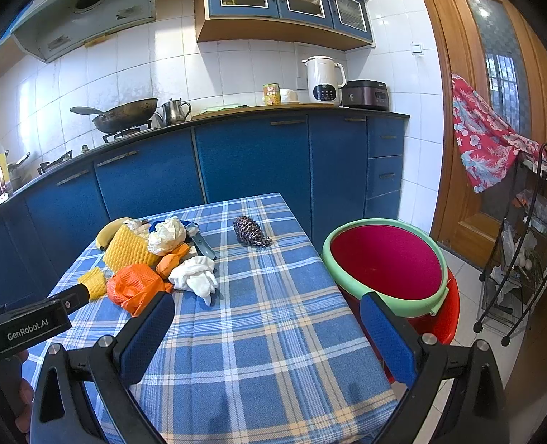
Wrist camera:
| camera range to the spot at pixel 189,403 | 5.5 inches |
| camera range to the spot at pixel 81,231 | 23.4 inches |
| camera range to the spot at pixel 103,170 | 22.8 inches |
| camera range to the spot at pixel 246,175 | 32.6 inches |
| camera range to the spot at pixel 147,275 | 10.6 inches |
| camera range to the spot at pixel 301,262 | 12.7 inches |
